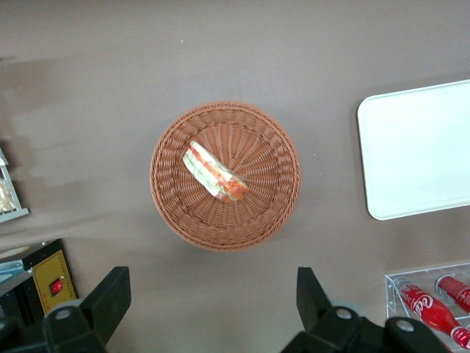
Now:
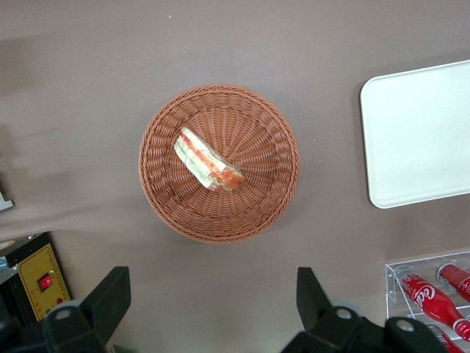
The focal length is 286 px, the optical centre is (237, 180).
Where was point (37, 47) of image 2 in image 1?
[60, 67]
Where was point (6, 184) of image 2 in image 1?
[23, 192]
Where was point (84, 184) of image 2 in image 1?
[97, 193]
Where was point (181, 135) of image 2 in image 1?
[189, 148]
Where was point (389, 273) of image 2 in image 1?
[389, 284]
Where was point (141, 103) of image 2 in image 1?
[153, 118]
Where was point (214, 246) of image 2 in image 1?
[218, 255]
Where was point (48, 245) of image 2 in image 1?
[60, 251]
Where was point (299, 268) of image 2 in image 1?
on the gripper
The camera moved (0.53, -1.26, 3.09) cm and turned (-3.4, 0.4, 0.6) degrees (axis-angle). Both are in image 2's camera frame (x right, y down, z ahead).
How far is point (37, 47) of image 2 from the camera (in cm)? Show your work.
Match in image 1: (60, 67)
Lens distortion: small
Without the rotation = (60, 67) rotated by (3.4, -0.4, -0.6) degrees = (51, 48)
Shift in x = 51 - 37 = 14 px
Pixels from centre = 51 - 237 = -186 px
Depth = (focal length * move right - pixels from centre * move ahead) / shift = (286 * 0.53 - (-186) * 3.09) / 14 = (151.58 - (-574.74)) / 14 = 726.32 / 14 = 51.9 cm
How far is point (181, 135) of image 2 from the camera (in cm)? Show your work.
Match in image 1: (189, 148)
Lens distortion: small
Without the rotation = (189, 148) rotated by (3.4, -0.4, -0.6) degrees = (186, 131)
Shift in x = 186 - 181 = 5 px, too small to triangulate
Depth ≈ 53.3 cm
